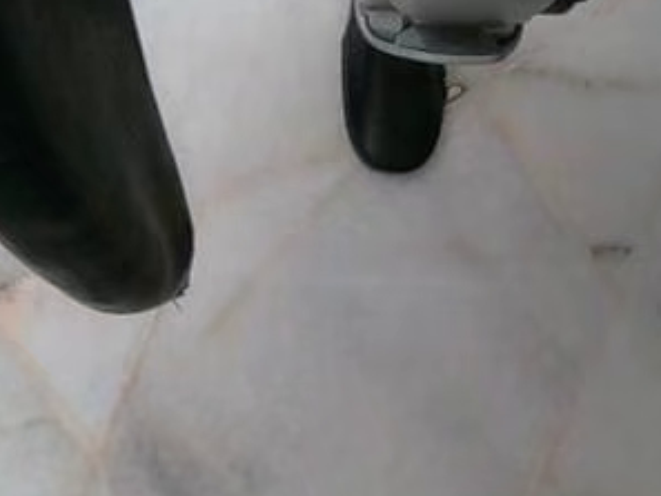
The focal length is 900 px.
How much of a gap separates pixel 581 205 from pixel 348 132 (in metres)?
0.174

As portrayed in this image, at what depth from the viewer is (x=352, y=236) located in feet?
2.109

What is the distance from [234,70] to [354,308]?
0.183 m

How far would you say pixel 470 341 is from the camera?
64.0 centimetres

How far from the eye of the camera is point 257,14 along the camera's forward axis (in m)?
0.641

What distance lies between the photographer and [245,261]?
646 mm

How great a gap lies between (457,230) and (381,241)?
5.4cm

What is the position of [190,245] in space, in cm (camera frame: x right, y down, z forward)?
(-1.6, 0.0, 10.8)

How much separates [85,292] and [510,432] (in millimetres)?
580

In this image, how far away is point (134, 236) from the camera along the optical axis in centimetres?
9.1

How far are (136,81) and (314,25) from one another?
0.568 metres

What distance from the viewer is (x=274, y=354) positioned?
2.110 feet

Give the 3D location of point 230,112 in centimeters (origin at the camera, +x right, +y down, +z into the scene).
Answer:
(-6.7, -9.2, 64.6)

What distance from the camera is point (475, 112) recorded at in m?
0.644

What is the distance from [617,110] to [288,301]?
27.2 centimetres

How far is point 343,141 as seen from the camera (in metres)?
0.643

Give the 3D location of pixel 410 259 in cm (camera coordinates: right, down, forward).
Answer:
(5.8, 0.8, 64.1)

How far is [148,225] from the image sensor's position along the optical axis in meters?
0.093
